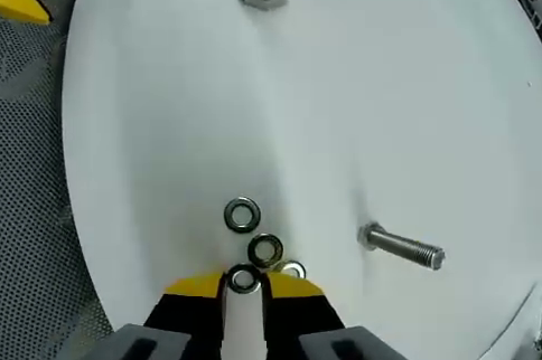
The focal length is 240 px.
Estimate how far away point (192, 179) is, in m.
0.128
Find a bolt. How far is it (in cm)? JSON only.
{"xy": [374, 237], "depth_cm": 11.0}
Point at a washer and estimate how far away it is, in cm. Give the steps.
Position in the image: (242, 201)
Edges: (224, 215), (260, 215)
Span in the image = 260 - 224 = 36 px
Physical span ~ 1.9 cm
Depth = focal length * physical span / span in the image = 240 * 1.9 / 36 = 12.7 cm
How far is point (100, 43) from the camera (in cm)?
14.1
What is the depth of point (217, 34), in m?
0.136
